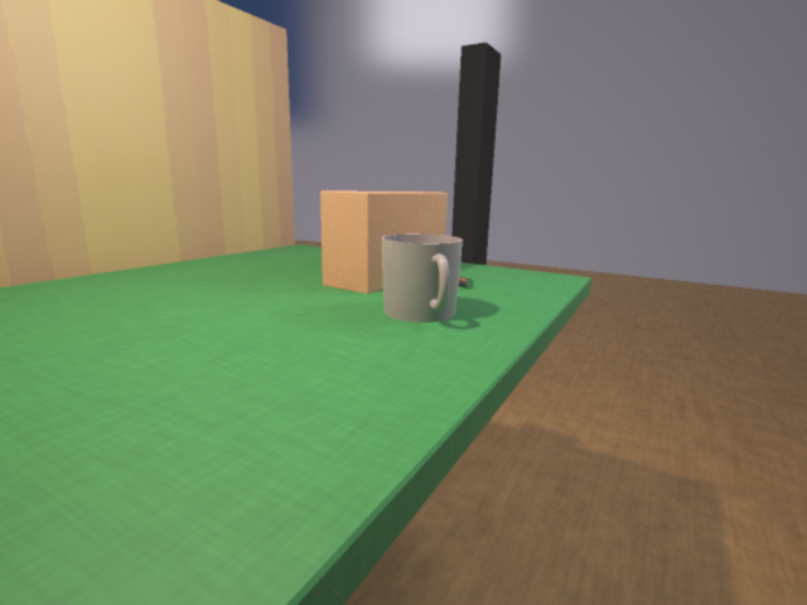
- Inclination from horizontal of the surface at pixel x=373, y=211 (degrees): 90
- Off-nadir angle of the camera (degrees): 75
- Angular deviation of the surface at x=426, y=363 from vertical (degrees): 90
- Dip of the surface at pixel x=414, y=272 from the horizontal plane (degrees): 88
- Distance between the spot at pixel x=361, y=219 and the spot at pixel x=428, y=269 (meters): 0.156
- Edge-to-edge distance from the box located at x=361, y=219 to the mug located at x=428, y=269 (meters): 0.060
